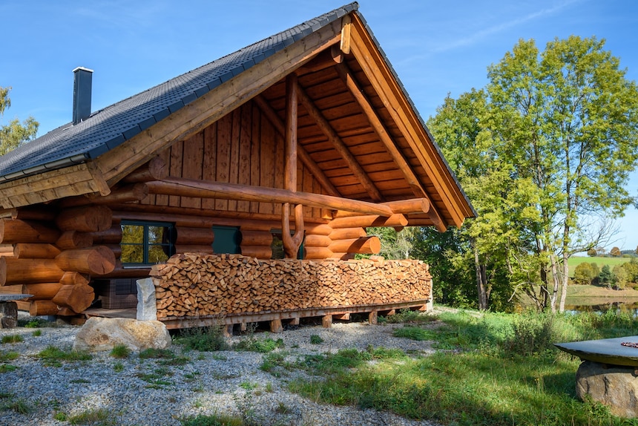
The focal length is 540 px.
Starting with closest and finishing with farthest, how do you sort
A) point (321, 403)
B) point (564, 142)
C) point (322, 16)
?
1. point (321, 403)
2. point (322, 16)
3. point (564, 142)

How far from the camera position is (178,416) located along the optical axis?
14.8ft

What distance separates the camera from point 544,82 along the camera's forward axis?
25.0m

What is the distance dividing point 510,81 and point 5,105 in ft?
94.3

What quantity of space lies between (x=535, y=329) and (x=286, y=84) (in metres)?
6.37

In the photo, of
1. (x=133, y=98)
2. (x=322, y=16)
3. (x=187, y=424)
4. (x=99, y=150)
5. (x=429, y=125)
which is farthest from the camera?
(x=429, y=125)

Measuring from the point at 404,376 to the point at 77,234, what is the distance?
6.13m

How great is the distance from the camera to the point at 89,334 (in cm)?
694

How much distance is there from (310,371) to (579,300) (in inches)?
1244

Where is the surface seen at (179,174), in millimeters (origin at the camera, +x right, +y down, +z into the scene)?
(-2848, -797, 10979)

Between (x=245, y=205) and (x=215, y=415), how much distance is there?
8208 mm

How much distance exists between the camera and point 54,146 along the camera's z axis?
9.62 meters

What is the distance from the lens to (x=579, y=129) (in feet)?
77.7

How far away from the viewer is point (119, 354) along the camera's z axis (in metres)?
6.63

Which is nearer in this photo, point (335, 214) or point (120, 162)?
point (120, 162)

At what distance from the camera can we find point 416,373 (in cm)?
649

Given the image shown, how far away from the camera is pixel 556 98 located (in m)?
24.4

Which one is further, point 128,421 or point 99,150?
point 99,150

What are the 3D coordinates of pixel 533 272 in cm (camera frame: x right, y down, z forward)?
(981, 270, 2493)

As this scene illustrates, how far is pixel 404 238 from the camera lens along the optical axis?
30.4 meters

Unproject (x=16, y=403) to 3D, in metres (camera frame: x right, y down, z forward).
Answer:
(-2.52, 1.59, 4.44)

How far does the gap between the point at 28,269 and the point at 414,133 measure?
800 centimetres

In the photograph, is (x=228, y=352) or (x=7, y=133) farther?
(x=7, y=133)
